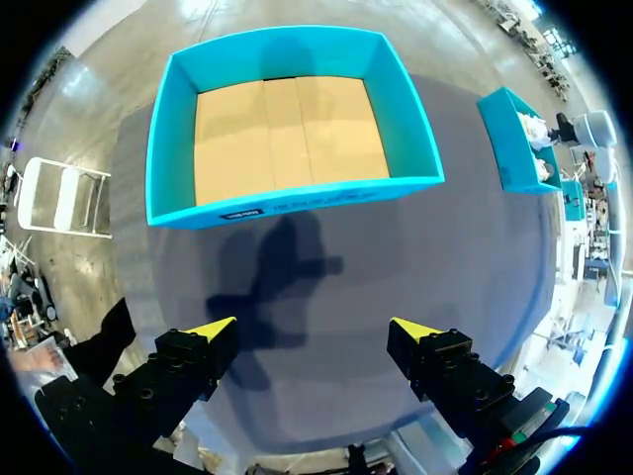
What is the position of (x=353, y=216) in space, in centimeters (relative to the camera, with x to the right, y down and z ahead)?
(6.7, -4.5, 35.6)

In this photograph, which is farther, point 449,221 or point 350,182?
point 449,221

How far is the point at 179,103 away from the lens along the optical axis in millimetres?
236

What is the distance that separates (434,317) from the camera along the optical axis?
38.7cm

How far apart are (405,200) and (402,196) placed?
0.010 meters

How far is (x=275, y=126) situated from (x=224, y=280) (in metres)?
0.287

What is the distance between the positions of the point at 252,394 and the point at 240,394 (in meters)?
0.027

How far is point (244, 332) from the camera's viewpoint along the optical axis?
340mm

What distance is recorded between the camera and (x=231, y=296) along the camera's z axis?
0.335 meters

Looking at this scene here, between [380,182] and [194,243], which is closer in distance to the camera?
[380,182]

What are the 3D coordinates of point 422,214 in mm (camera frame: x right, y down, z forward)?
(214, -56, 374)

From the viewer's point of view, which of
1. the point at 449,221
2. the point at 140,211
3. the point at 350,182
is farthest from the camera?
the point at 449,221

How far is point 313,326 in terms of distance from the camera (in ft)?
1.161

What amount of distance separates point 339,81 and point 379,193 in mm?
279

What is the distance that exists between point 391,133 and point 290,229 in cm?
24.6

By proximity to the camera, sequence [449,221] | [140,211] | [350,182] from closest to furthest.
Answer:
[350,182]
[140,211]
[449,221]

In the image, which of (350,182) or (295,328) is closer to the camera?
(350,182)

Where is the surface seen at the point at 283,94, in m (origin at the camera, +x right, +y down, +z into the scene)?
(-0.061, -0.287, 0.329)

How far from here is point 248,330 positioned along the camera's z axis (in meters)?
0.340

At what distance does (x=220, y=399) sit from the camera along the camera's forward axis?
337 millimetres

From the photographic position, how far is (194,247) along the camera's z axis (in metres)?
0.323

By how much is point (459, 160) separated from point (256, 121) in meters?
0.458

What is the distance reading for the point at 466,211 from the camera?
39.1 cm
